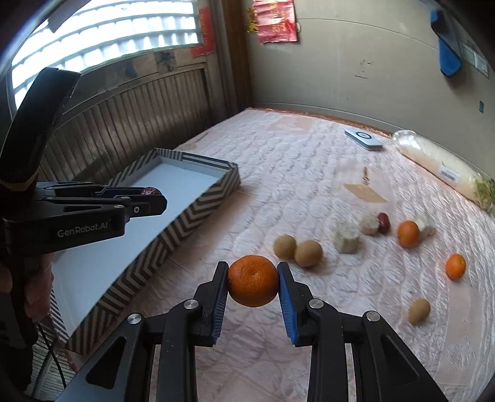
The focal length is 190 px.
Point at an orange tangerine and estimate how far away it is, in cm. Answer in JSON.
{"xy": [253, 280], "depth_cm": 10.1}
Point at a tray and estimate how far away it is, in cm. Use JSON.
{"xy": [198, 198], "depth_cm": 21.2}
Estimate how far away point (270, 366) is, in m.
0.119
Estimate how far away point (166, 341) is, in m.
0.052
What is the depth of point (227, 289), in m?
0.107
